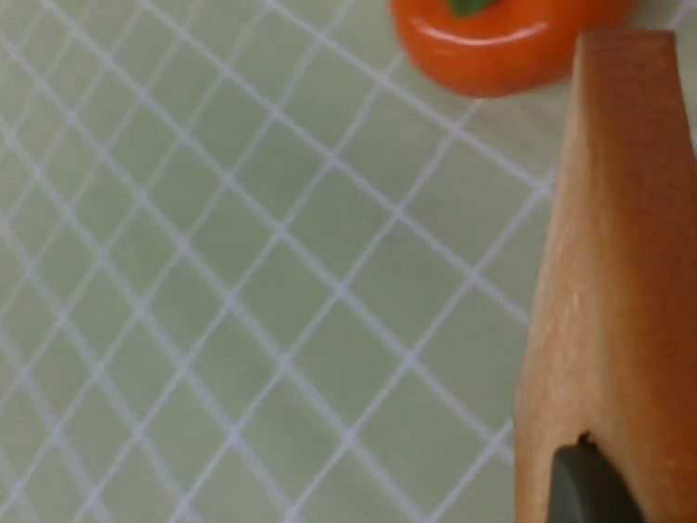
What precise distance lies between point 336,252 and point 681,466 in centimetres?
28.3

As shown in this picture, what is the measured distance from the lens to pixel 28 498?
44.0 centimetres

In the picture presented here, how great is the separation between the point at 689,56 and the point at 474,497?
0.173 m

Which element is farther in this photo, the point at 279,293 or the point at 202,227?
the point at 202,227

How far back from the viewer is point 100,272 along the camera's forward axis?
1.515ft

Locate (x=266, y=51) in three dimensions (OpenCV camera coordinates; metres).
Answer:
(-0.043, -0.108, 0.437)

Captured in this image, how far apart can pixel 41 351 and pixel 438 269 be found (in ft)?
0.836

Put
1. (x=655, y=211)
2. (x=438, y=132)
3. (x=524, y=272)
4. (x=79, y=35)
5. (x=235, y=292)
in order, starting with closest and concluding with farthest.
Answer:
(x=655, y=211) → (x=524, y=272) → (x=438, y=132) → (x=235, y=292) → (x=79, y=35)

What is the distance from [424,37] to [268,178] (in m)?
0.124

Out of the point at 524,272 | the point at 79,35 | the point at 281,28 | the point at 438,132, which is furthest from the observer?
the point at 79,35

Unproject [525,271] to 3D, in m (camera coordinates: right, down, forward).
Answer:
(0.066, 0.004, 0.316)

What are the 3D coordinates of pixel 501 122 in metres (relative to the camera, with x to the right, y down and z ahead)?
(0.061, -0.055, 0.342)

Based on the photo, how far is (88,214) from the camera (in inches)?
19.09

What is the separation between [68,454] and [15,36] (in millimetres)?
318

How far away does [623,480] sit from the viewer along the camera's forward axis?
0.098 m

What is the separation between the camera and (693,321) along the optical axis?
100 millimetres

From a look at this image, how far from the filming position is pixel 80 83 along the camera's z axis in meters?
0.529

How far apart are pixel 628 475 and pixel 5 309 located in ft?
1.557

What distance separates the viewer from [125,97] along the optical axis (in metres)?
0.497

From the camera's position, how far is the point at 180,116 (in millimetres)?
462

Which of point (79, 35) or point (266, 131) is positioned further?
point (79, 35)

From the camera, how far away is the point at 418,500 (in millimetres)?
311
